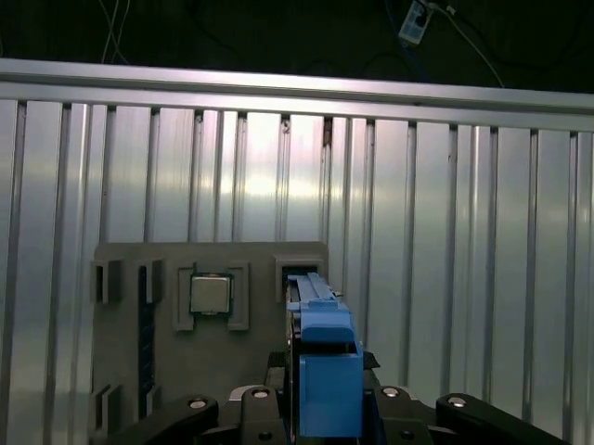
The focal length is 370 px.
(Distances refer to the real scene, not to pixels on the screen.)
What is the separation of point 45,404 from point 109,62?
45.03 inches

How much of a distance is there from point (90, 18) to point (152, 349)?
126.6cm

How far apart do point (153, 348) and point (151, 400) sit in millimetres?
43

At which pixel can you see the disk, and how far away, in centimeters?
[319,342], 12.3 centimeters

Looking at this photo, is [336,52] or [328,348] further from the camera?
[336,52]

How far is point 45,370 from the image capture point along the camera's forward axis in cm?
32.6

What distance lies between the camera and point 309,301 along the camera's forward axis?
0.463ft

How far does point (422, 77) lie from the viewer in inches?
47.48

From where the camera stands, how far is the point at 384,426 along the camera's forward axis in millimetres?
95

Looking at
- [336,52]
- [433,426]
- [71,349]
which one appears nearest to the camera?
[433,426]

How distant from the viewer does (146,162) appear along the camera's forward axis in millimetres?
337

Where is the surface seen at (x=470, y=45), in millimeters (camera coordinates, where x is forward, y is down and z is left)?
(1217, -605, -585)

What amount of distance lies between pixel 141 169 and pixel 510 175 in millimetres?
349

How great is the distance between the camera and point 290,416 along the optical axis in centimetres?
12.5

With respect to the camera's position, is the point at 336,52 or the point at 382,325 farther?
the point at 336,52

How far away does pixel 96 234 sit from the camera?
0.332 m

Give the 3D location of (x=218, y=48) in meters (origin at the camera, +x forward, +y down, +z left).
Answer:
(1.174, -0.572, 0.244)

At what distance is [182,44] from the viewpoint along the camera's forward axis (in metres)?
1.171

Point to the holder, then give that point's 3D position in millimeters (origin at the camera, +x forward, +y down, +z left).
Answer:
[187,370], at (323, 127, 95)
